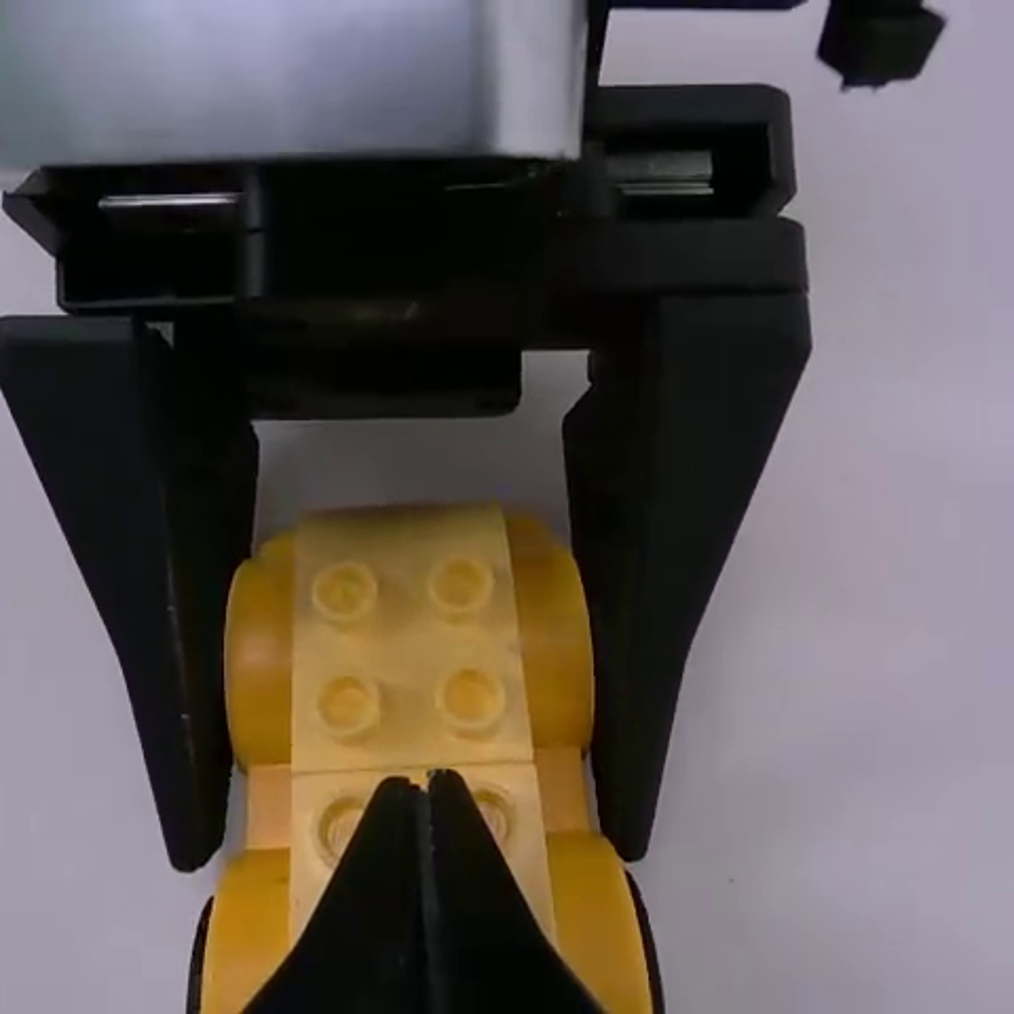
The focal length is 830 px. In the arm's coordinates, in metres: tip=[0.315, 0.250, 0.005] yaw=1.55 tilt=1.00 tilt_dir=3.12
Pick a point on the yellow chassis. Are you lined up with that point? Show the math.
Yellow chassis: pixel (410, 660)
Where the gripper would land if it went straight down: (422, 876)
Gap right in the picture ≈ -0.001 m
Gap up in the picture ≈ 0.021 m
Picture right, in the arm's axes = (cos(yaw), sin(yaw)) = (cos(1.55), sin(1.55)) = (0.021, 1.000)
Picture up, in the arm's axes = (-sin(yaw), cos(yaw)) = (-1.000, 0.021)
Move = gap right × picture right + gap up × picture up = -0.001 × (0.021, 1.000) + 0.021 × (-1.000, 0.021) = (-0.021, -0.001) m
Goal = tip + move = (0.315, 0.250) + (-0.021, -0.001) = (0.294, 0.249) m
Distance to move = √((-0.021)² + (-0.001)²) = 0.021 m
Lined up (within 0.02 m)? 0.021 ≥ 0.02, so no
